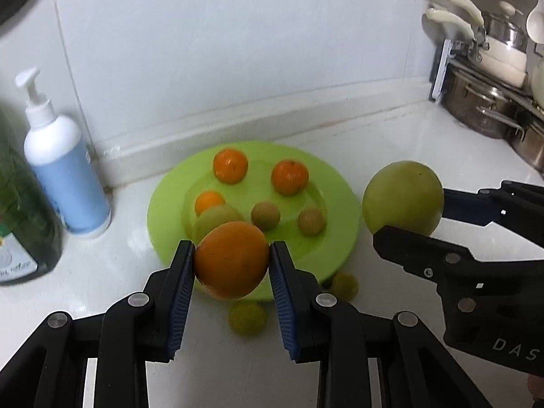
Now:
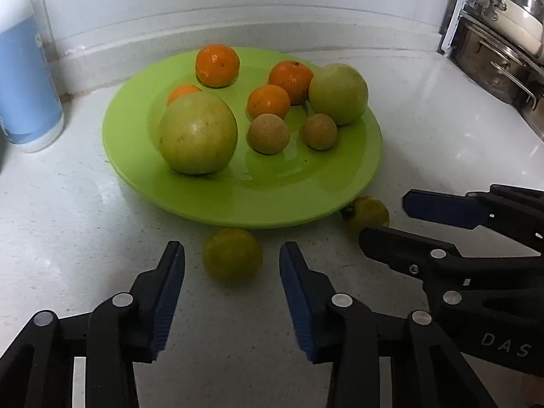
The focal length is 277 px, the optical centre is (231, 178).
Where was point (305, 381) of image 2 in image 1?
[297, 396]
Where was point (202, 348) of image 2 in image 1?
[229, 376]
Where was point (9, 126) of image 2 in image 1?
[69, 222]
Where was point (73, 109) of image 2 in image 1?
[115, 200]
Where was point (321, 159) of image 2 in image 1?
[311, 243]
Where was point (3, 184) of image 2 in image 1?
[66, 264]
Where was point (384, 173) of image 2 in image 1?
[364, 245]
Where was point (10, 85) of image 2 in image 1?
[70, 193]
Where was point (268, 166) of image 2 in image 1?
hidden
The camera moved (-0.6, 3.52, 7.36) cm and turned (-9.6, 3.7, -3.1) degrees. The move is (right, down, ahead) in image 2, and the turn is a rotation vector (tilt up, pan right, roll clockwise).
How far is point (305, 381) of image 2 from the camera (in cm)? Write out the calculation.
In image 1: (297, 396)
Lens distortion: too large to triangulate
Depth ≈ 10.3 cm
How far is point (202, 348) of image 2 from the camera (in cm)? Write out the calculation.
In image 1: (229, 376)
Lens distortion: too large to triangulate
Depth ≈ 11.4 cm
